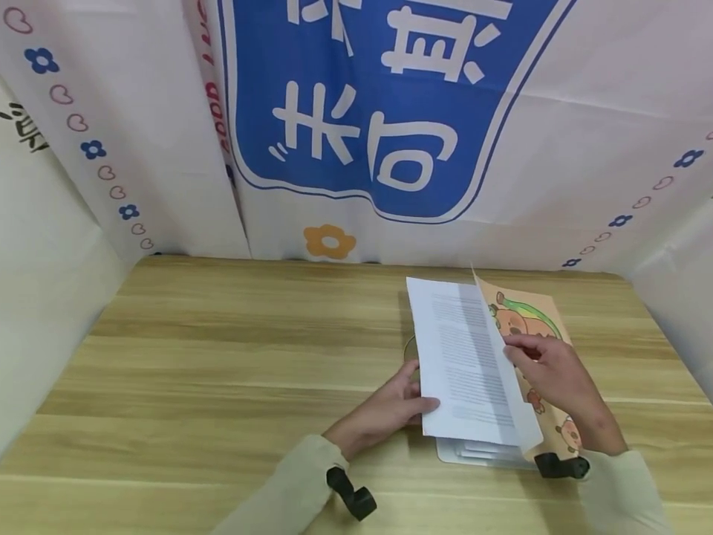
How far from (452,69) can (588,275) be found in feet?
1.844

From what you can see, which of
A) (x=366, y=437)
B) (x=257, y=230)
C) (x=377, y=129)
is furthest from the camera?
(x=257, y=230)

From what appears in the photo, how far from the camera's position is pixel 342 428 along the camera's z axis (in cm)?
41.0

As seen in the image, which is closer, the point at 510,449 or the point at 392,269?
the point at 510,449

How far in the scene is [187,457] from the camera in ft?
1.487

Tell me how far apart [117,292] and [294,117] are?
48.2 cm

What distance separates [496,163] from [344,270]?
358 millimetres

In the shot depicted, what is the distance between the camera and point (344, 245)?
2.298 ft

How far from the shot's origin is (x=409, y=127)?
472 millimetres

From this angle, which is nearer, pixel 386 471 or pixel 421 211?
pixel 386 471

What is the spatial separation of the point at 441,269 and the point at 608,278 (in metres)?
0.345

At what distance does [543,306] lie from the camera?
663 millimetres

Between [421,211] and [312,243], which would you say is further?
[312,243]

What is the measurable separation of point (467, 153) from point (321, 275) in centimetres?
36.4

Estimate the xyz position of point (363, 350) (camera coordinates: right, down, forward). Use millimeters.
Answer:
(11, 153, 589)

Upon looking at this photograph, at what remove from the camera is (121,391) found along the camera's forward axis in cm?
52.3

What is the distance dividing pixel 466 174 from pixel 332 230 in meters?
0.257

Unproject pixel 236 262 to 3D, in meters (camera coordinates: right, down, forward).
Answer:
(-0.245, -0.012, 0.732)

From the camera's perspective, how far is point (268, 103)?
502 mm

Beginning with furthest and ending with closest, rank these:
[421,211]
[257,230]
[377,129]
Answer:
1. [257,230]
2. [421,211]
3. [377,129]

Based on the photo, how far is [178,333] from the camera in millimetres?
596

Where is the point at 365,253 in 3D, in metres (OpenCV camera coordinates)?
(0.019, -0.032, 0.732)

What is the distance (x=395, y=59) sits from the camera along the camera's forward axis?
0.405 meters
